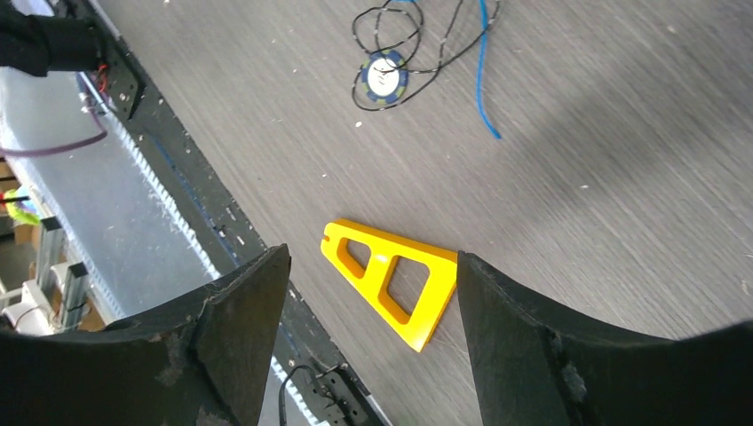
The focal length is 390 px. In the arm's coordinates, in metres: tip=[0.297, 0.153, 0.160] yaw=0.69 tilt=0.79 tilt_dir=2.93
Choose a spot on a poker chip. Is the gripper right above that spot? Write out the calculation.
Poker chip: at (383, 79)
Going straight down, the gripper lands at: (486, 187)
Gap right in the picture ≈ -0.084 m
Gap up in the picture ≈ 0.073 m
Picture right, in the arm's axes = (cos(yaw), sin(yaw)) = (cos(0.69), sin(0.69)) = (0.771, 0.637)
Picture up, in the arm's axes = (-sin(yaw), cos(yaw)) = (-0.637, 0.771)
Move = gap right * picture right + gap up * picture up = -0.084 * (0.771, 0.637) + 0.073 * (-0.637, 0.771) = (-0.111, 0.003) m
New position = tip + move = (0.297, 0.153) + (-0.111, 0.003) = (0.186, 0.156) m
Distance to move = sqrt((-0.111)^2 + 0.003^2) = 0.111 m
Lined up (within 0.02 m)? 0.111 >= 0.02, so no
